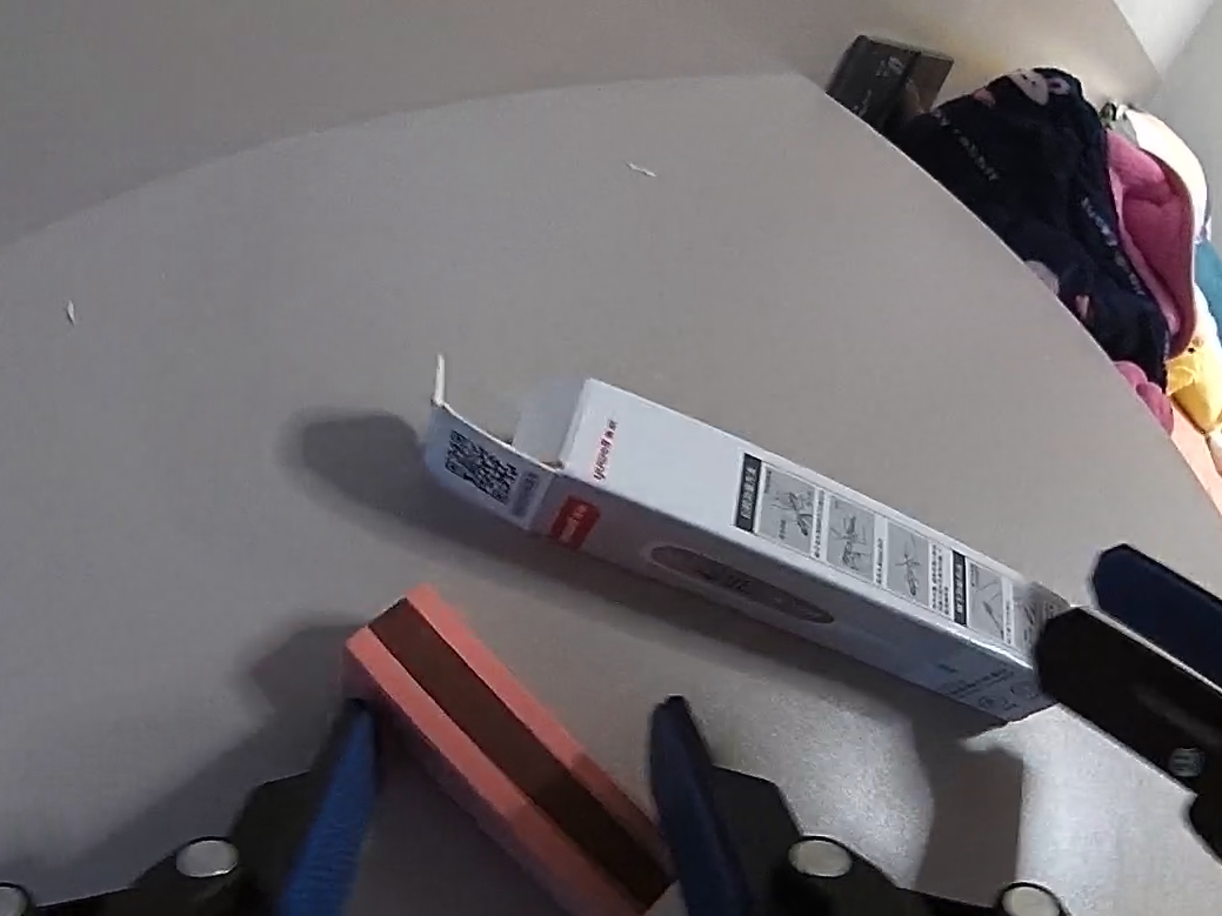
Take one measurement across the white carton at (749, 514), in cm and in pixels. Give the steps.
True size: about 3.4 cm
Opposite edges: (714, 602), (774, 453)
Apparent size = sqrt((774 - 714)^2 + (602 - 453)^2) = 161 px
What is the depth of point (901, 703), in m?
0.154
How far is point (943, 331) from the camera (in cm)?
23.6
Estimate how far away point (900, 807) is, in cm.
14.2
